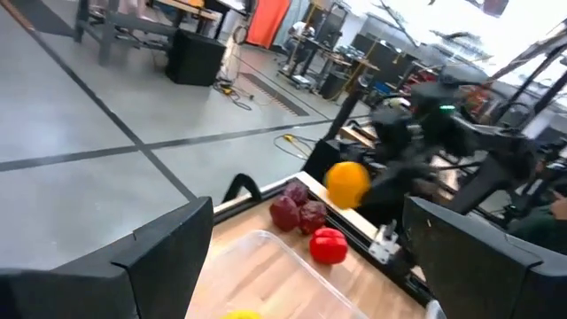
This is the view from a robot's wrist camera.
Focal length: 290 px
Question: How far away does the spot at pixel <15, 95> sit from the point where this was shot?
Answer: approx. 81.9in

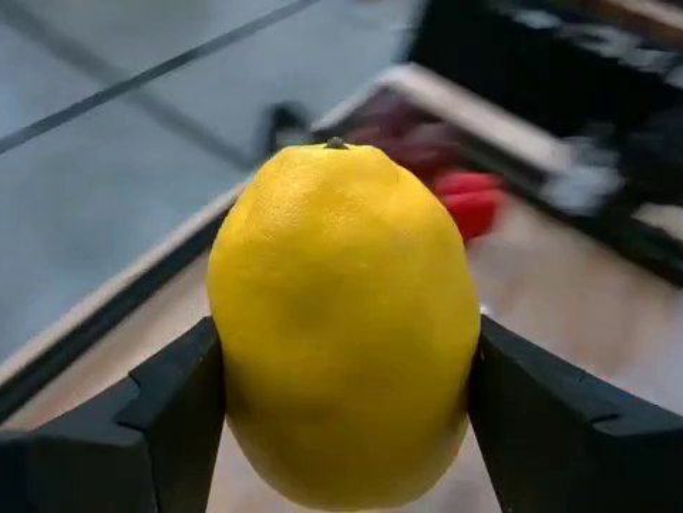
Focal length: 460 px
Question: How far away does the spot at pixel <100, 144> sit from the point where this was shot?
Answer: approx. 70.5in

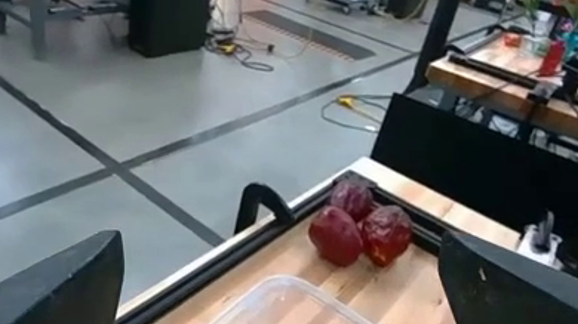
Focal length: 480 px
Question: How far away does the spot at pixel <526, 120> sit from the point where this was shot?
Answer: approx. 66.6in

